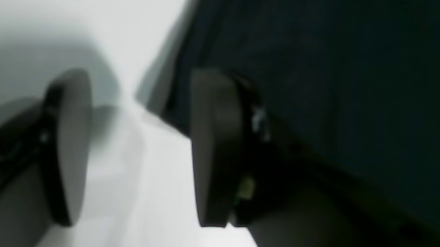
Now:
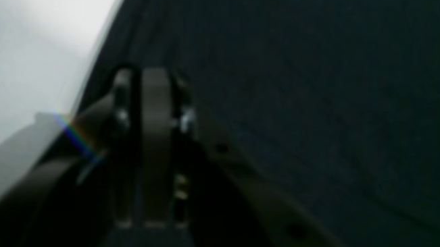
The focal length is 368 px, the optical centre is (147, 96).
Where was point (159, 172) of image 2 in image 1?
on the gripper
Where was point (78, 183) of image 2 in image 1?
on the gripper
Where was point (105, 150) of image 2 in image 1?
on the gripper
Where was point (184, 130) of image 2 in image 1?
on the gripper
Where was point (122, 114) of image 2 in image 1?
on the gripper
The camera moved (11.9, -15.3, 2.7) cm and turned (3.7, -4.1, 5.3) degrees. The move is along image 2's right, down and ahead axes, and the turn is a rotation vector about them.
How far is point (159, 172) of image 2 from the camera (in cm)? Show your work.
In image 1: it moves with the camera, so can't triangulate
Estimated depth: about 9.6 cm
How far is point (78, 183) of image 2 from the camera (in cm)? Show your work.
In image 1: it moves with the camera, so can't triangulate
Estimated depth: about 7.6 cm
